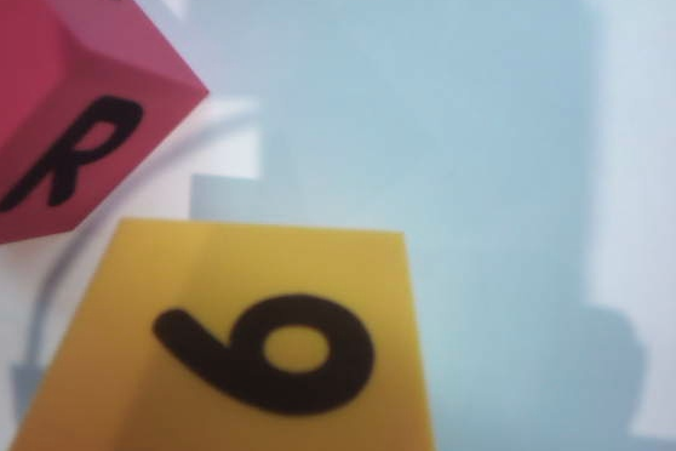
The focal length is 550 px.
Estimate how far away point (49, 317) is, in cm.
14.5
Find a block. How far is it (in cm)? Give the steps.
Position in the image: (230, 403)
Opposite edges: (37, 395), (426, 397)
Size in pixels = √((426 − 37)² + (397 − 395)²) = 389 px
Actual size ≈ 4.7 cm
Depth = focal length × actual size / size in pixels = 550 × 4.7 / 389 = 6.6 cm
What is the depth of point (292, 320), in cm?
7.6
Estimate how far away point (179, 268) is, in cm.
8.4
